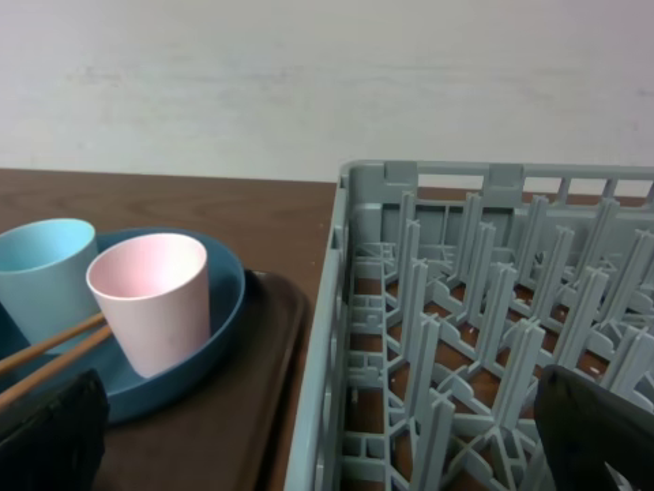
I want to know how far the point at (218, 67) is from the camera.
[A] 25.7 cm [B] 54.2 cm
B

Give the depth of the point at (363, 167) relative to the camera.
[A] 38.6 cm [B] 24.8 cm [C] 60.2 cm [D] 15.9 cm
A

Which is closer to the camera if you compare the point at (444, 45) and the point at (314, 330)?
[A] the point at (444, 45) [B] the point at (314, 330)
B

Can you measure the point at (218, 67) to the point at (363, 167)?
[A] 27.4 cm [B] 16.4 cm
A

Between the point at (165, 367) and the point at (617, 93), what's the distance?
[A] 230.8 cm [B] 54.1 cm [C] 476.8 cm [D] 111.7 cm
B

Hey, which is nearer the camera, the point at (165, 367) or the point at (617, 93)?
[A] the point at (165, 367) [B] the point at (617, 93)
A

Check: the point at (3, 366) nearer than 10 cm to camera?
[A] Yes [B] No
B

